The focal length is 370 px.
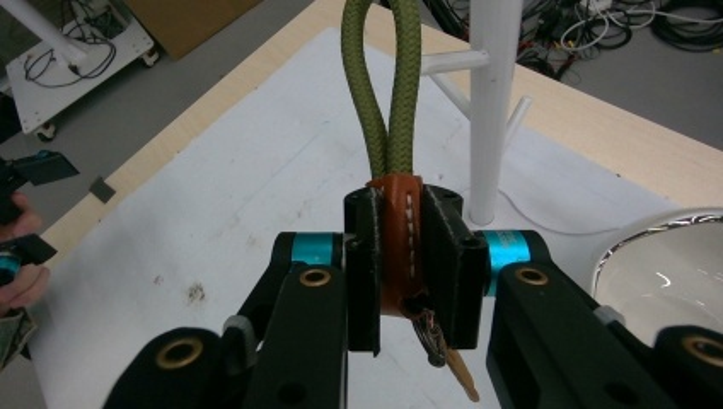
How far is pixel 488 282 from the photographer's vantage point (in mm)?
80

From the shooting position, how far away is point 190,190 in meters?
0.430

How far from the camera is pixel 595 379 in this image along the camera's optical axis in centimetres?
4.7

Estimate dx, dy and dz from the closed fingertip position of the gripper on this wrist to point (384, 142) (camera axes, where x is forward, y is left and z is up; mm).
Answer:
(2, 2, 26)

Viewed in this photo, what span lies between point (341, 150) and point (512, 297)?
0.344 m

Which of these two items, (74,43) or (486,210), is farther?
(74,43)

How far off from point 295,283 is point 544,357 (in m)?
0.042

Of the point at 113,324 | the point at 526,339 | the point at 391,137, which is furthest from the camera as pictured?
the point at 113,324

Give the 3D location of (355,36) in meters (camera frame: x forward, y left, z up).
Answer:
(0.117, 0.002, 0.053)

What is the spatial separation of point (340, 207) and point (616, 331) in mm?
311

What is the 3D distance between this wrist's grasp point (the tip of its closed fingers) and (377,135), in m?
0.028

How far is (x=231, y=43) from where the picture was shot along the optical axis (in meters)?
1.827

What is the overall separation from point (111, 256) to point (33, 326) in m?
0.091

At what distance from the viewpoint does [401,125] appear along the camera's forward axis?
0.106m

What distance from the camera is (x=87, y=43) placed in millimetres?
2001

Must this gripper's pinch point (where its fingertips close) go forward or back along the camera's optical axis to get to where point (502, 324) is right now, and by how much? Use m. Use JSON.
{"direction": "back", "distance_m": 0.043}

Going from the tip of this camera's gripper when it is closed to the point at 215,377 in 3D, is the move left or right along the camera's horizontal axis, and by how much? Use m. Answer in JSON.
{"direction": "left", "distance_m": 0.030}

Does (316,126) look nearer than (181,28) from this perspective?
Yes

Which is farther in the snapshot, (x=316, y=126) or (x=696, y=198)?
(x=316, y=126)

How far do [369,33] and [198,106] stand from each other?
259 mm

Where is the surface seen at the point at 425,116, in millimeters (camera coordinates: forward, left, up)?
(389, -68, 92)

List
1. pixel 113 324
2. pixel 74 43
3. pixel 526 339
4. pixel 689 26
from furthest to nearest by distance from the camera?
pixel 74 43 → pixel 689 26 → pixel 113 324 → pixel 526 339

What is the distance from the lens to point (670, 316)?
0.242m

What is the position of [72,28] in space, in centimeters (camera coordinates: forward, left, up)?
(207.4, 162.6, 99.3)

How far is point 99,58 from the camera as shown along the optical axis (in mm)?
1912

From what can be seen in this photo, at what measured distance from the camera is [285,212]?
380 mm

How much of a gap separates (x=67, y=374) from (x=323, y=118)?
1.199 ft
